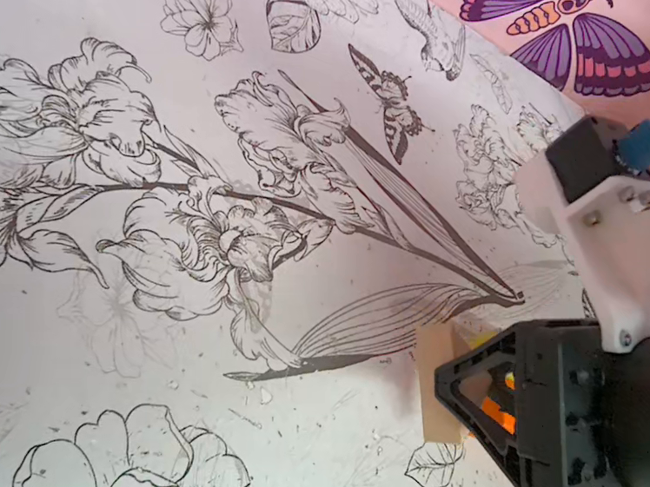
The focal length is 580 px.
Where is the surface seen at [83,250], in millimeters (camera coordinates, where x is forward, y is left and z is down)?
(262, 107, 2)

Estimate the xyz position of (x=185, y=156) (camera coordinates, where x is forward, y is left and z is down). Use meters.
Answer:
(0.314, 0.075, -0.045)

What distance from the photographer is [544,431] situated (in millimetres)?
220

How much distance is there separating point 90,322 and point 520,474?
18.9 cm

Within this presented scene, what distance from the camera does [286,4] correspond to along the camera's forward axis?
0.416m

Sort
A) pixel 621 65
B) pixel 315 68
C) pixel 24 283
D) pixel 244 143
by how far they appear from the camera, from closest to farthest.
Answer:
pixel 24 283 < pixel 244 143 < pixel 315 68 < pixel 621 65

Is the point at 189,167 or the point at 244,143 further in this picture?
the point at 244,143

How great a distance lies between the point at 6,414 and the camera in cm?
22.2

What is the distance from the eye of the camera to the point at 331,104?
40.6 cm

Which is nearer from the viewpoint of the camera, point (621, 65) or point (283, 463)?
point (283, 463)

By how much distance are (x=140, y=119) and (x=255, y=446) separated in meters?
0.165

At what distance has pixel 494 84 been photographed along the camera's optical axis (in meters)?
0.580

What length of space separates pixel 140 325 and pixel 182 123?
0.111 m

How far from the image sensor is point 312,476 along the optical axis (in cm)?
29.2

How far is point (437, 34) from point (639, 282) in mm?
372

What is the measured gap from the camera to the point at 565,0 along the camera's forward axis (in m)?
0.609

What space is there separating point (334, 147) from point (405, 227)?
73 mm

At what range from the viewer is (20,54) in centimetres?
27.7

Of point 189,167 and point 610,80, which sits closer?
point 189,167

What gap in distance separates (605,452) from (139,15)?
0.307 metres

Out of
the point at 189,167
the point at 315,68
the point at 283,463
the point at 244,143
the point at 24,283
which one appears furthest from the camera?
the point at 315,68

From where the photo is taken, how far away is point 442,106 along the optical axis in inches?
19.70

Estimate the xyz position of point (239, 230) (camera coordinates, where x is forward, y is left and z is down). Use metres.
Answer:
(0.318, 0.047, -0.008)
